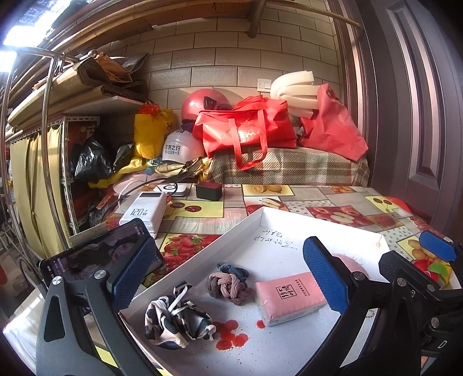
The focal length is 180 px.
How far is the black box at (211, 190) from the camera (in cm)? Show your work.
Actual size ≈ 7.2 cm
Edge pixels: (196, 189), (222, 192)
Size in the image = √((222 − 196)² + (192 − 189)²) = 26 px
Depth = focal length × actual size ÷ size in the image = 180 × 7.2 ÷ 26 = 49.8 cm
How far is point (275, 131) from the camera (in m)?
0.640
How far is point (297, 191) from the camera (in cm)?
54.8
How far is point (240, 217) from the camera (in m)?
0.387
